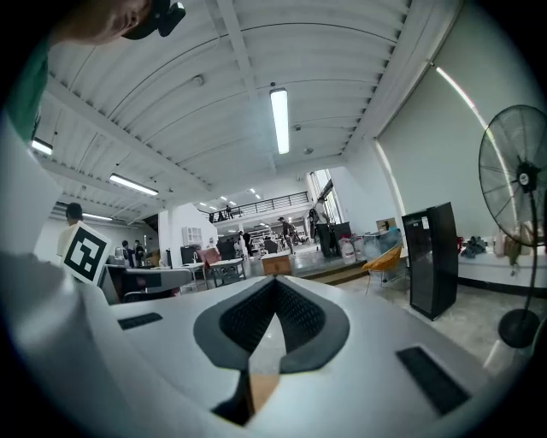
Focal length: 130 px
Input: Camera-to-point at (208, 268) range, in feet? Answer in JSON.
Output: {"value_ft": 11.6}
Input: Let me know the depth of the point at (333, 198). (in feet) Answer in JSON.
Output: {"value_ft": 17.8}
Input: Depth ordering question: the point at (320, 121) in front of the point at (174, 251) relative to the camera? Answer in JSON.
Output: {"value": true}
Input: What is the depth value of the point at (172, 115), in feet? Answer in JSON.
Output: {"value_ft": 4.2}
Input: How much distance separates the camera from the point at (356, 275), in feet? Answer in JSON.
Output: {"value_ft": 7.2}
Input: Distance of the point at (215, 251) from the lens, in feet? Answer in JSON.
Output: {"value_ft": 12.4}
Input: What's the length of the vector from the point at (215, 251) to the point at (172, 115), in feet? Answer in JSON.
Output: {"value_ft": 11.9}
